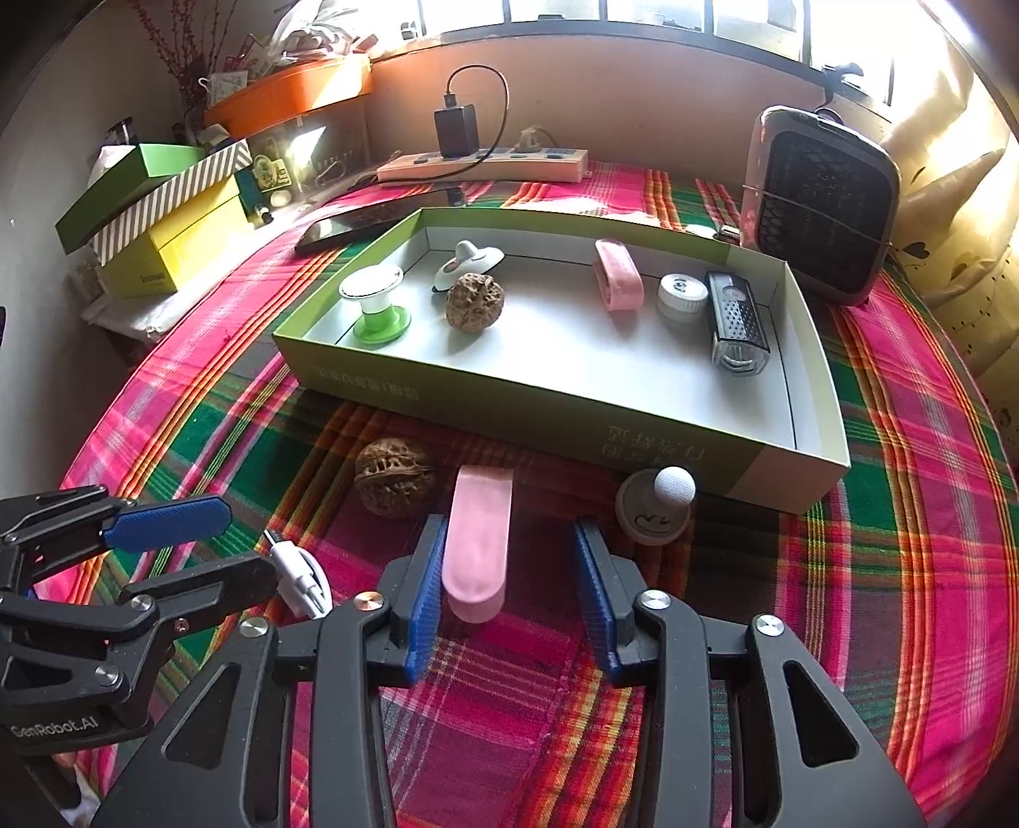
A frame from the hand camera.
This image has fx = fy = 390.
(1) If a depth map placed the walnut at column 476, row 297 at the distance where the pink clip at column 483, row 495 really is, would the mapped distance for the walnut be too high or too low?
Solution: too low
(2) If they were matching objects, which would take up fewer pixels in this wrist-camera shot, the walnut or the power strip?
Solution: the power strip
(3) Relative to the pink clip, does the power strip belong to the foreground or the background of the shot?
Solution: the background
